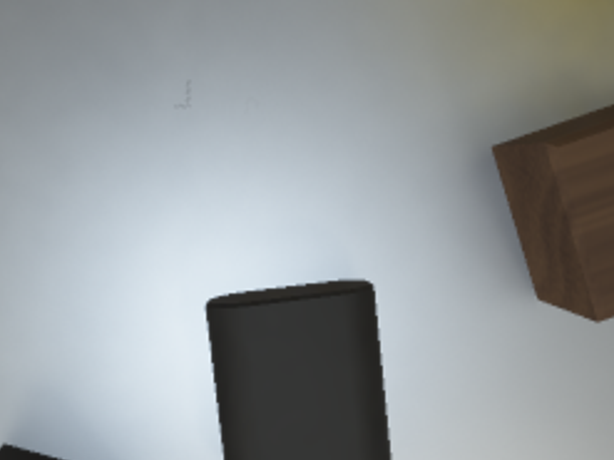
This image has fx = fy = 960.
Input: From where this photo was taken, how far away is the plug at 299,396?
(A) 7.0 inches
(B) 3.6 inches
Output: (A)
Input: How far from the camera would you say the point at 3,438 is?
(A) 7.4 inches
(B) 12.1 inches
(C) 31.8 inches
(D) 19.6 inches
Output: (A)
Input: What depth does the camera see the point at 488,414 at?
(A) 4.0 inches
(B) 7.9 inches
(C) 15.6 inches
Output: (B)
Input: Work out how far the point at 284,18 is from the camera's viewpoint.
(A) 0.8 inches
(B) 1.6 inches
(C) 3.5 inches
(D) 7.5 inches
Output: (D)
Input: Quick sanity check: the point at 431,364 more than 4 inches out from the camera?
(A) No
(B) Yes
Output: (B)
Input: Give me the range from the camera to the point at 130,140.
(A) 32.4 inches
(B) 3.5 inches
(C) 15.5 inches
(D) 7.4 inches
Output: (D)
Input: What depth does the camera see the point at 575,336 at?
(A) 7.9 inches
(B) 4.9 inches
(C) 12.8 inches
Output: (A)
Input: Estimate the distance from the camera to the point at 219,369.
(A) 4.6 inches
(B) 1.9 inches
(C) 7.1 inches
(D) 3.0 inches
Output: (C)
